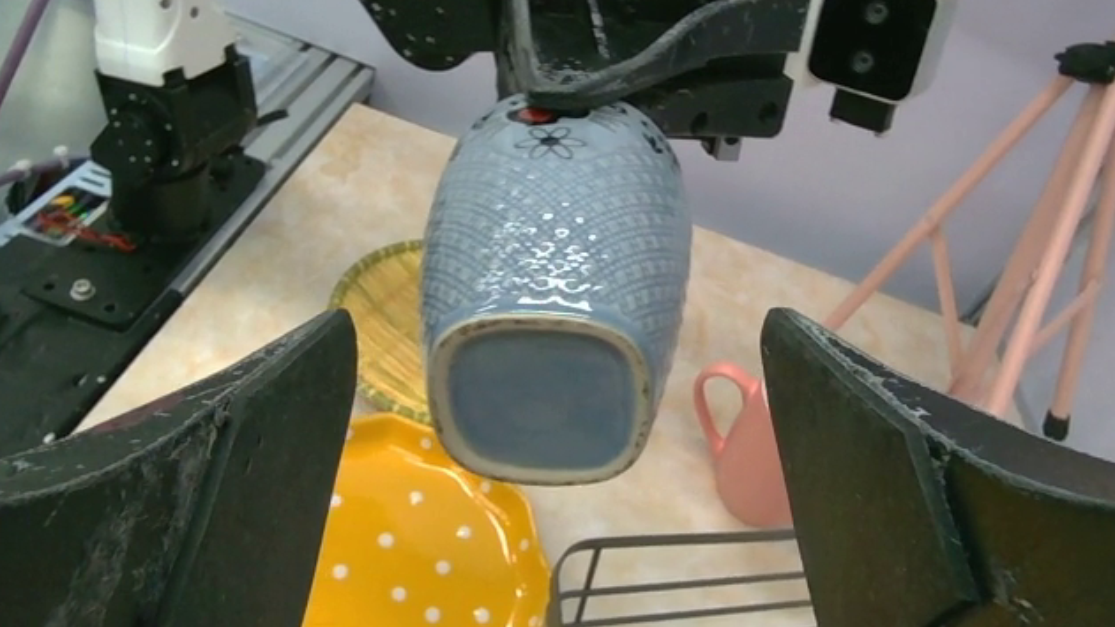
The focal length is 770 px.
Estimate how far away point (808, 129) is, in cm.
76.6
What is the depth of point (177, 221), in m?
0.53
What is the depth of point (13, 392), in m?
0.43
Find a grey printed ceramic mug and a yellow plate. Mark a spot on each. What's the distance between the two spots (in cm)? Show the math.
Grey printed ceramic mug: at (557, 228), depth ≈ 14.8 cm
Yellow plate: at (375, 292), depth ≈ 56.0 cm
Offset across the image ≈ 15.4 cm
Depth offset = 56.0 − 14.8 = 41.2 cm
Distance = √(offset across the image² + depth offset²) = √(15.4² + 41.2²) = 44.0 cm
